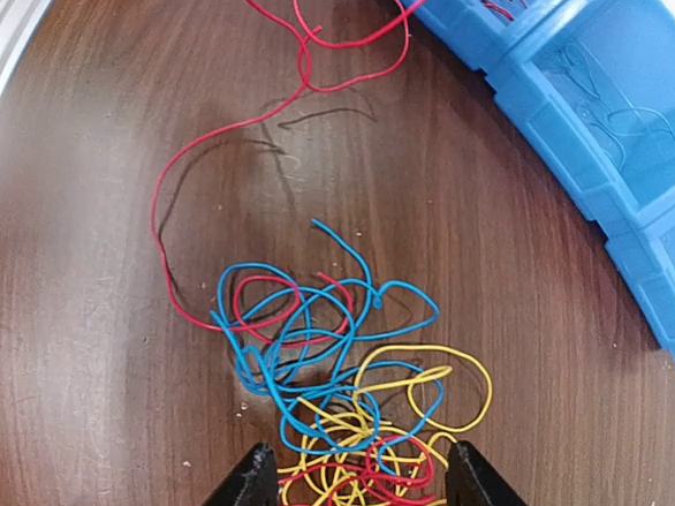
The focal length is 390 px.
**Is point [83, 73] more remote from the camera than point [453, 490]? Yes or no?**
Yes.

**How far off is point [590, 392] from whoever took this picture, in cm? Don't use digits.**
Twenty-three centimetres.

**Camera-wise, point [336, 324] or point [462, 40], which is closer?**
Point [336, 324].

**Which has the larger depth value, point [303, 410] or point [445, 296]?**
Point [445, 296].

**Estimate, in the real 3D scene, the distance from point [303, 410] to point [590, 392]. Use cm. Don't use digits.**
Twenty-one centimetres.

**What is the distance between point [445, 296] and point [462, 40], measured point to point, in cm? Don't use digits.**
Eighteen centimetres.

